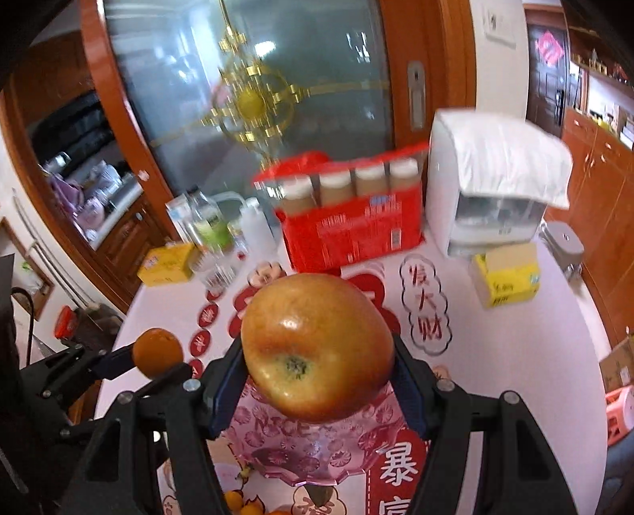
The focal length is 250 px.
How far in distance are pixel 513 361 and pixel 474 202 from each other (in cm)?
28.9

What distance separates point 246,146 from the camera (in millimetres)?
525

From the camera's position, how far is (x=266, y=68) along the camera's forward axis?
0.389 m

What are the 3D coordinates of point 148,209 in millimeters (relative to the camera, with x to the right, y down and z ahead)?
(-1179, -356, 1401)

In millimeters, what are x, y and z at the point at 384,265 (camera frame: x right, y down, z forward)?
(140, 16, 497)

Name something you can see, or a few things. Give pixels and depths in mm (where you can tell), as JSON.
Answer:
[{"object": "pink glass dish", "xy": [317, 449]}, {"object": "apple", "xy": [317, 347], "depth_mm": 77}]

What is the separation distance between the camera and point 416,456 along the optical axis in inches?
9.44

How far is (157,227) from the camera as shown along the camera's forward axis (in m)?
1.485

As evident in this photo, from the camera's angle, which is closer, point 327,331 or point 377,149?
point 327,331

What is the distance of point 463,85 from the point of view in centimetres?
34.2

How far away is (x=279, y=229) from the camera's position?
64.3cm

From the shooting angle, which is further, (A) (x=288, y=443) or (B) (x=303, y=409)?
(A) (x=288, y=443)

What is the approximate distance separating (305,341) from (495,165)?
388 mm

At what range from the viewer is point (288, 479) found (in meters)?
0.199

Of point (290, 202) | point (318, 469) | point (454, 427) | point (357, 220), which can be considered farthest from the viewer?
point (357, 220)

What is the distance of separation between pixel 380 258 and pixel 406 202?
0.454ft

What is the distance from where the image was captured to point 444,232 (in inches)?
16.92

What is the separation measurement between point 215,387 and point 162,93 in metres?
0.648
